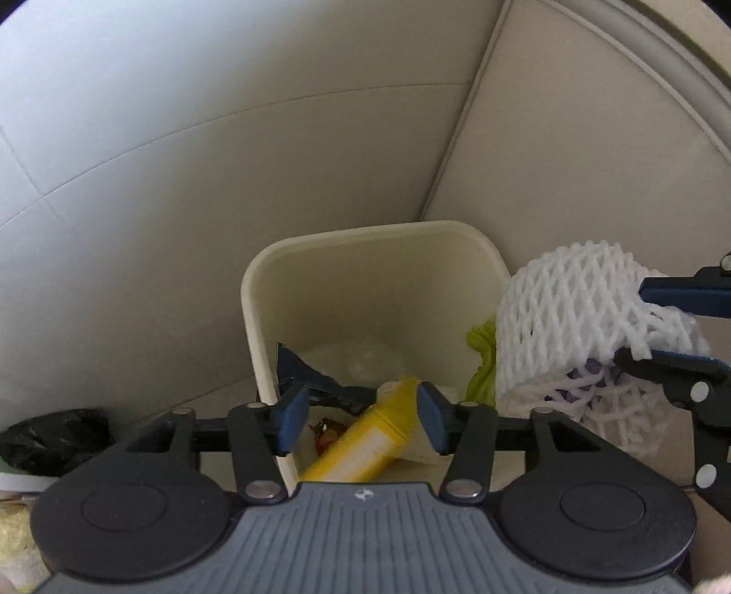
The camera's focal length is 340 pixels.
the spot at pixel (199, 502) range from camera ... 2 inches
depth at the spot at pixel (173, 485) ... 2 inches
foreground pick, the spot at pixel (517, 534) vs the spot at pixel (143, 68) ... the spot at pixel (517, 534)
the spot at pixel (248, 438) distance from lens ... 3 inches
the spot at pixel (555, 505) depth ... 2 inches
d(the spot at pixel (248, 438), the spot at pixel (517, 534)) ... 3 inches
